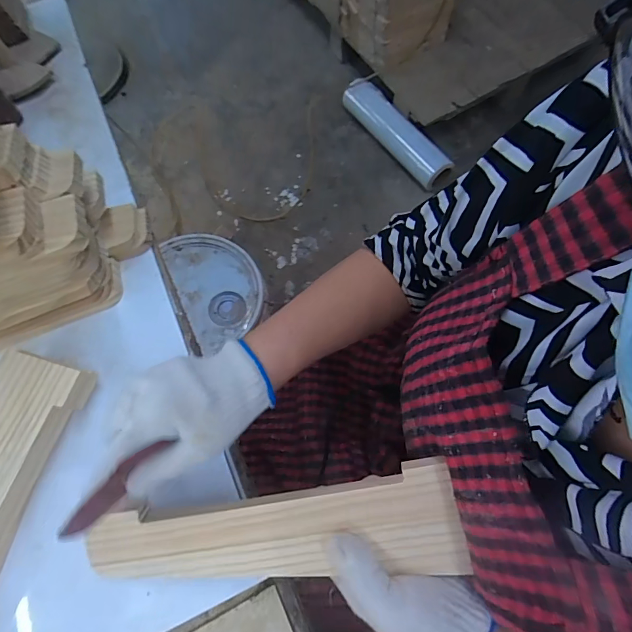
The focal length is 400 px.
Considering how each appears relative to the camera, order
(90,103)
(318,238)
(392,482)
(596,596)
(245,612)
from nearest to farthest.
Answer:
(596,596) < (392,482) < (245,612) < (90,103) < (318,238)

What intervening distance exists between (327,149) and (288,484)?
116.6 centimetres

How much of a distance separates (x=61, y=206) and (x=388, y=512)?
35.6 cm

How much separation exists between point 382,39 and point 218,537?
138.0 cm

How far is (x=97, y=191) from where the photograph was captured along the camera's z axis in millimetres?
403

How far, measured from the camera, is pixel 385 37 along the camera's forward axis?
1215mm

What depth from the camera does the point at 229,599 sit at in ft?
1.11

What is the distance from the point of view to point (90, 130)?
52.8 centimetres

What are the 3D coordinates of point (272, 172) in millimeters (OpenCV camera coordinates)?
(-145, -473, 1324)

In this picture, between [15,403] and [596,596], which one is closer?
[596,596]

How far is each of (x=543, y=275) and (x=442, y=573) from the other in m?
0.22

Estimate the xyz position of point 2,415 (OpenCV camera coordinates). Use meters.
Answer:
(-0.280, 0.088, 0.363)

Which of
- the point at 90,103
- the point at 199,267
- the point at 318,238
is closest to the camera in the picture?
the point at 90,103

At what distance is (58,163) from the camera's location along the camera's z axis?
0.35 meters

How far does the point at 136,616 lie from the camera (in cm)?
33.4

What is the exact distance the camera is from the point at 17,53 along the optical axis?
1.919 feet

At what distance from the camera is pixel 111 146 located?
1.708 ft

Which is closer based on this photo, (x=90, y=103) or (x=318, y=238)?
(x=90, y=103)

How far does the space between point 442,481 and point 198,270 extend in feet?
2.46

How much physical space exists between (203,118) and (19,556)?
1.33 meters

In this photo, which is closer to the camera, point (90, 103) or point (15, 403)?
point (15, 403)

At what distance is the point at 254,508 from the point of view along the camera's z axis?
311 mm

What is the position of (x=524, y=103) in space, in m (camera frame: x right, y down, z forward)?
(0.678, -0.695, 1.306)
